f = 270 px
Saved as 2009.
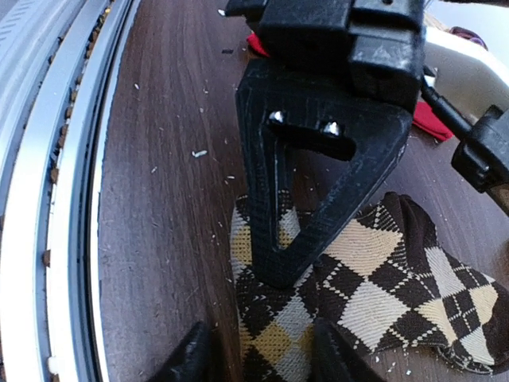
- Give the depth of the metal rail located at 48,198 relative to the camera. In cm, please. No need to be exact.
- 11 cm.
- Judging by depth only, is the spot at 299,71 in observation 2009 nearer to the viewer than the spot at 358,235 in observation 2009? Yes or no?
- Yes.
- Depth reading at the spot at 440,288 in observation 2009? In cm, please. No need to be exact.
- 14 cm.
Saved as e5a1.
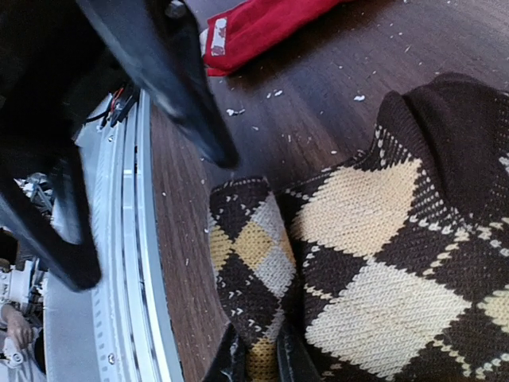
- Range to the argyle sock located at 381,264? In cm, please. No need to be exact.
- 7 cm.
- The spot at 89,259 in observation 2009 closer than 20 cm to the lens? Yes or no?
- Yes.
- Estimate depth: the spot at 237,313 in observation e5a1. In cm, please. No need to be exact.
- 8 cm.
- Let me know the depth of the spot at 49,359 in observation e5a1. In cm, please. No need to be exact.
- 36 cm.
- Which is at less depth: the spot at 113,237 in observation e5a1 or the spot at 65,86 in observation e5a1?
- The spot at 65,86 in observation e5a1.
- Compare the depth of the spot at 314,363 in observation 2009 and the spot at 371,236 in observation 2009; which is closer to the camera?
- The spot at 314,363 in observation 2009.
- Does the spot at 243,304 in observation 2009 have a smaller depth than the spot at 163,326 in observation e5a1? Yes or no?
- Yes.
